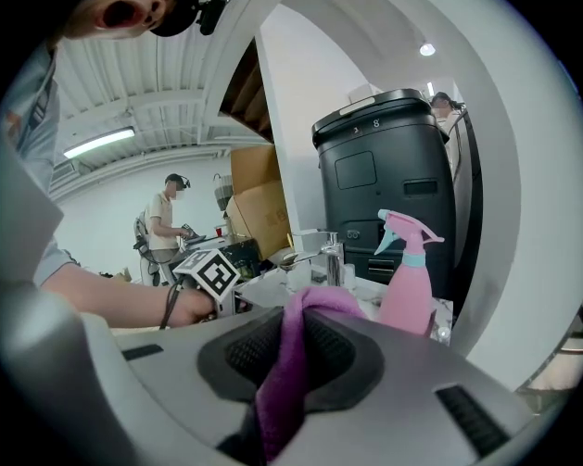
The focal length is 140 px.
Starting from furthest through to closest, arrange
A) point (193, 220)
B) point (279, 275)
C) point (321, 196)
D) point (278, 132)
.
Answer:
point (193, 220), point (321, 196), point (278, 132), point (279, 275)

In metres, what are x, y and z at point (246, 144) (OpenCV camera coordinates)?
(-1.074, -2.119, 2.947)

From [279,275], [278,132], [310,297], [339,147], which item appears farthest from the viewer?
[278,132]

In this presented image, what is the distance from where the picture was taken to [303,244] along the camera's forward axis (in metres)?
0.825

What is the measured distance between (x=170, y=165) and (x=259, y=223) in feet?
10.336

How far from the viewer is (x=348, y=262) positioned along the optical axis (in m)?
0.595

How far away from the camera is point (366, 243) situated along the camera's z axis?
1.700 ft

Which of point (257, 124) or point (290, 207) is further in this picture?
point (257, 124)

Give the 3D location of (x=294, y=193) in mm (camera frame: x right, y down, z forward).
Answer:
(15, -221, 762)

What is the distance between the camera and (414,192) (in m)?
0.364

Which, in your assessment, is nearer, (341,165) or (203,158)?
(341,165)

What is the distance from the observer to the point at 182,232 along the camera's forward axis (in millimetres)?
1257

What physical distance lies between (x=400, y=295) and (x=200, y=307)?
0.950ft

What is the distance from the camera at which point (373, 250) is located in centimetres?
50.3

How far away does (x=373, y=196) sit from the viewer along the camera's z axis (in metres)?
0.459

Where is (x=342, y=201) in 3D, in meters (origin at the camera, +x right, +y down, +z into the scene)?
(0.213, -0.133, 0.560)

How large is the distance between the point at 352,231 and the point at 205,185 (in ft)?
10.942

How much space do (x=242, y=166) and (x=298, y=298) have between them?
2.599 feet

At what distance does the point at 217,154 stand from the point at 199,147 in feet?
1.723

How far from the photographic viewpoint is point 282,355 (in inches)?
3.39

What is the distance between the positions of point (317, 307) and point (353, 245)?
524 mm

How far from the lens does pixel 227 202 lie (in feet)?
5.724

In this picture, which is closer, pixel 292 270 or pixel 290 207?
pixel 292 270
